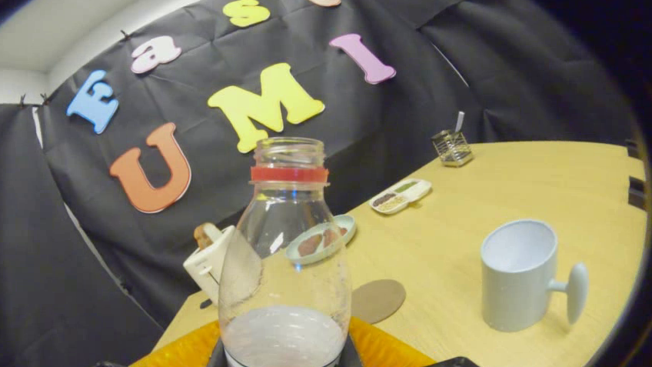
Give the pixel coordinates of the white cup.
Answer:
(518, 272)

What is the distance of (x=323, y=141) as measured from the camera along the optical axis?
0.858 meters

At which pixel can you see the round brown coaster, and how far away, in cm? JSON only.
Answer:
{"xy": [377, 301], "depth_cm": 30.9}

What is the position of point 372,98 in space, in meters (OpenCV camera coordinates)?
(0.188, -0.374, 0.912)

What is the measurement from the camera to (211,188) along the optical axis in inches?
30.06

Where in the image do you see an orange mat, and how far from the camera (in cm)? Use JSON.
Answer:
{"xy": [389, 350], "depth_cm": 8.4}

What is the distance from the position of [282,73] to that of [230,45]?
282 mm

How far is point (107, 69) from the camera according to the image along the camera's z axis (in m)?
0.711

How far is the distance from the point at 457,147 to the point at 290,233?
0.724 meters

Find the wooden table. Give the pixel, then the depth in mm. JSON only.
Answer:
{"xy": [474, 242], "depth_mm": 352}

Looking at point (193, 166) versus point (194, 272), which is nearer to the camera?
point (194, 272)

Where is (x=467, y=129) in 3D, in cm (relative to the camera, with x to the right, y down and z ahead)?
(65.8, -30.5, 100.7)

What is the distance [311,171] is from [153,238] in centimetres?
87.0

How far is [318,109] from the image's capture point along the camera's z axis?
0.869 meters

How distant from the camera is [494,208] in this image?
41.5 centimetres

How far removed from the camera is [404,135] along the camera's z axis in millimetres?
934

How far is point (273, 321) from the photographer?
77mm

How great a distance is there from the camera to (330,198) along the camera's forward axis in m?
0.841

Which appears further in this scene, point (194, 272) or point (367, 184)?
point (367, 184)

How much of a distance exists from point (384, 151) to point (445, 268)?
0.643 metres

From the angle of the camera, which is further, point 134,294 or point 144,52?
point 144,52
